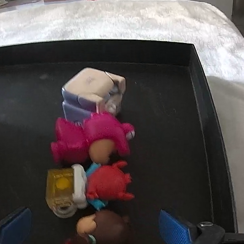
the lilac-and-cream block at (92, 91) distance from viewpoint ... 19.2 cm.
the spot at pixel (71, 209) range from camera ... 14.6 cm.
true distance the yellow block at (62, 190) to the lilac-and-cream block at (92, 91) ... 8.0 cm.
